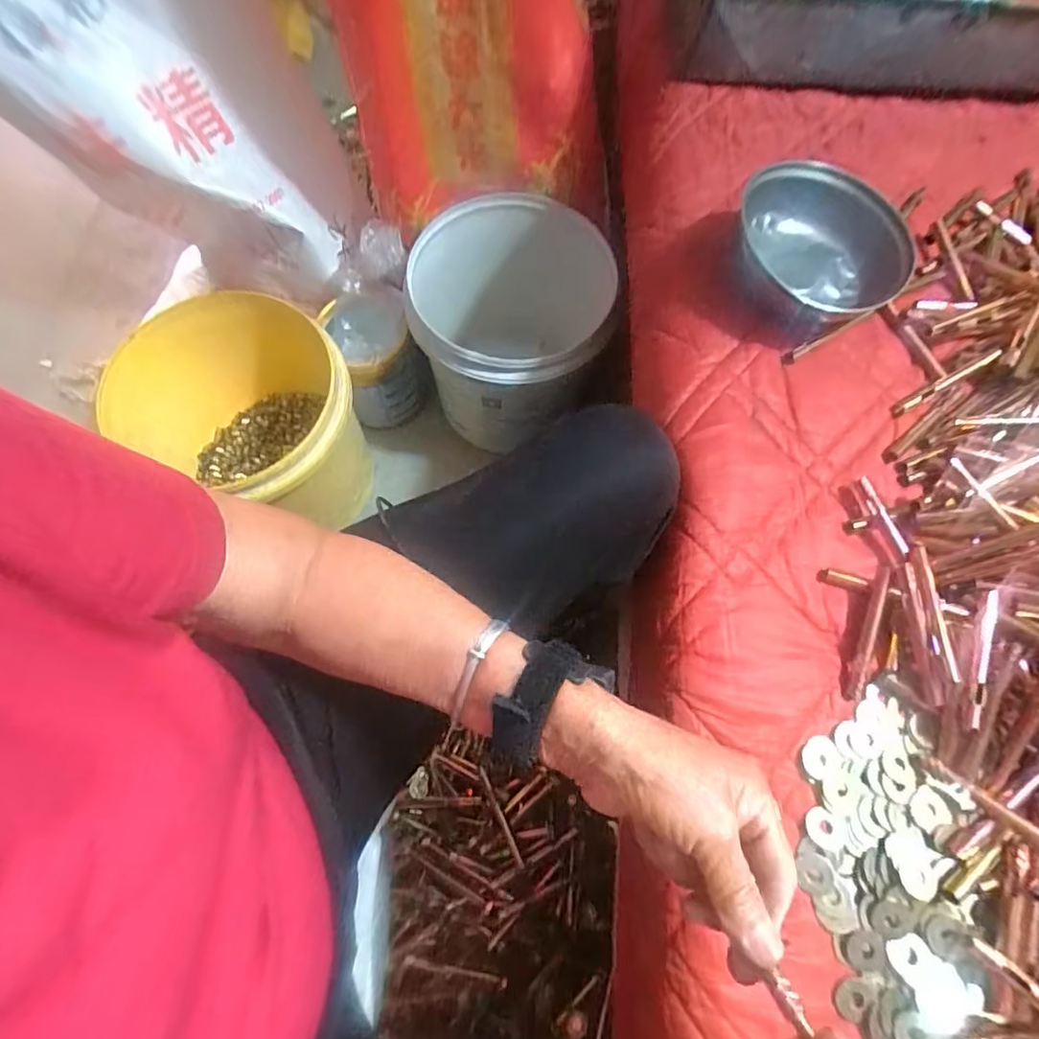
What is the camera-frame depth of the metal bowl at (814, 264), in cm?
43.2
